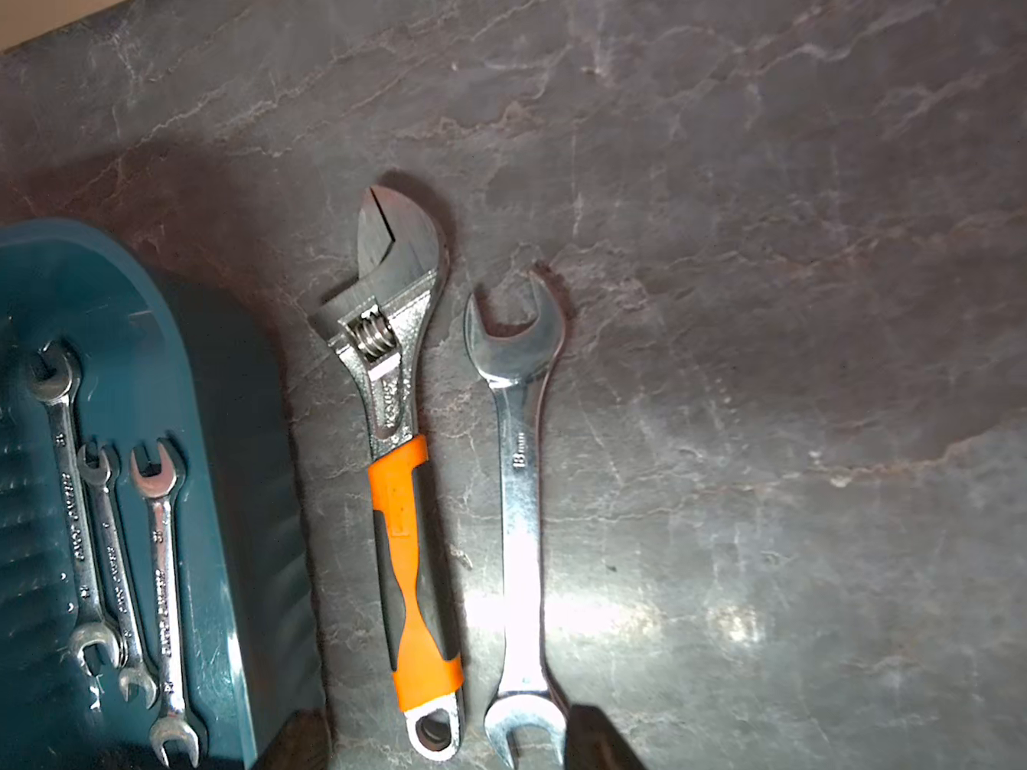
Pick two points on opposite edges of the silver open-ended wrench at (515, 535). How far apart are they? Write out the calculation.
Real size ≈ 13.9 cm
Edge pixels: (514, 334), (516, 729)
Apparent size = sqrt((516 - 514)^2 + (729 - 334)^2) = 395 px
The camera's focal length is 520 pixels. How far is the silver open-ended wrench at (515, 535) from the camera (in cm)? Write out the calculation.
Depth = focal length * real size / apparent size = 520 * 13.9 / 395 = 18.3 cm
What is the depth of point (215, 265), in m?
0.215
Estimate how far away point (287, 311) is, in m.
0.208
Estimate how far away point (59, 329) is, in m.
0.237
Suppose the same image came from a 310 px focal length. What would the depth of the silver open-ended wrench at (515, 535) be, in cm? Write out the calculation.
Depth = focal length * real size / apparent size = 310 * 13.9 / 395 = 10.9 cm
